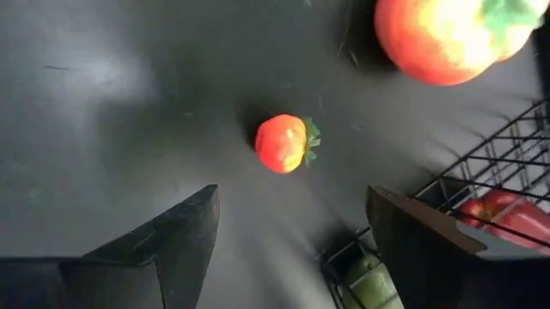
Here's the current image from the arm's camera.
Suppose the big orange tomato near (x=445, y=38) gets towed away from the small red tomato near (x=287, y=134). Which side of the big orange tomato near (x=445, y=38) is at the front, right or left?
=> right
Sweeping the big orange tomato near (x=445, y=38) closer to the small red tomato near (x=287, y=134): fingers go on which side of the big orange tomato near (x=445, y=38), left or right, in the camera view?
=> right
